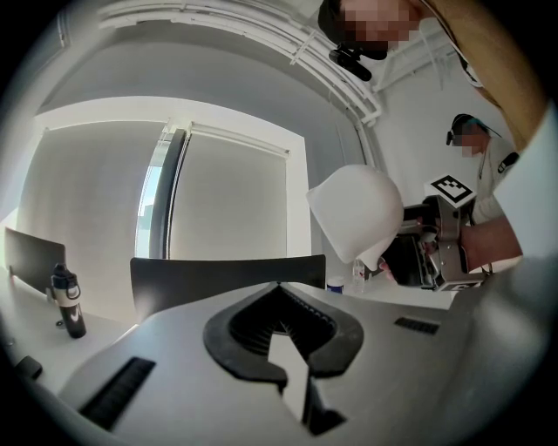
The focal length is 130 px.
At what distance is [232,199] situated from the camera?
0.72 m

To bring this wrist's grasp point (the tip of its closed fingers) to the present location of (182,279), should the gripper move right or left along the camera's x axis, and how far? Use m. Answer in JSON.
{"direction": "left", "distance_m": 0.313}

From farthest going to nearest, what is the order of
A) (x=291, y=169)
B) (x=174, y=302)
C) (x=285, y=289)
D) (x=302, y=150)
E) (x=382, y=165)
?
(x=382, y=165) → (x=291, y=169) → (x=302, y=150) → (x=174, y=302) → (x=285, y=289)

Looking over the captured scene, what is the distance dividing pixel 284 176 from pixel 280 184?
3.20 inches

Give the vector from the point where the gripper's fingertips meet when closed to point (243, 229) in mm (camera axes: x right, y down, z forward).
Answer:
(-209, -7, 627)

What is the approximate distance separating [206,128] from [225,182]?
38.1cm

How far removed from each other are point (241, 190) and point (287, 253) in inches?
19.84

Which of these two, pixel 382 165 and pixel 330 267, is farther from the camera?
pixel 382 165

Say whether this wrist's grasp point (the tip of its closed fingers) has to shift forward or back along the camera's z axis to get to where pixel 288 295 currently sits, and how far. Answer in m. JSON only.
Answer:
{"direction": "back", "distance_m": 0.018}

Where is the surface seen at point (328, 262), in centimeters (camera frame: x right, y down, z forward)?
(32.5, 27.2, 81.6)

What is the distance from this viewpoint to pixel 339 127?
1237 mm

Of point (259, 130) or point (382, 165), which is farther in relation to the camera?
point (382, 165)

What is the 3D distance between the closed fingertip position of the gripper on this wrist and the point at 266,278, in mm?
408

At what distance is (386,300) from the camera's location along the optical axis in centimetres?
50.7

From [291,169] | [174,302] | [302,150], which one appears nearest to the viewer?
[174,302]

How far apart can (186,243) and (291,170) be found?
0.81m

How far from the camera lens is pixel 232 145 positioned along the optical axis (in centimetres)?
75.5

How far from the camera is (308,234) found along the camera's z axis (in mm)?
729

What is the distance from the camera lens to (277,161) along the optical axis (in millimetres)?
922

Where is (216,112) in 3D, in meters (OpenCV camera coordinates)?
(-0.347, -0.610, 0.570)

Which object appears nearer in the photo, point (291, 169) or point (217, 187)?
point (217, 187)

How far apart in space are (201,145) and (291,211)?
0.70 meters

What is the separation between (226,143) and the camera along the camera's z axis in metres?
0.73

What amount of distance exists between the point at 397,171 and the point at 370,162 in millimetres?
520

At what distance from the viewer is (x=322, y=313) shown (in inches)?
2.47

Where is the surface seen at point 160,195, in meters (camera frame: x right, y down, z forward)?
(-0.613, -0.135, 0.542)

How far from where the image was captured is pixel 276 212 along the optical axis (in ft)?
2.84
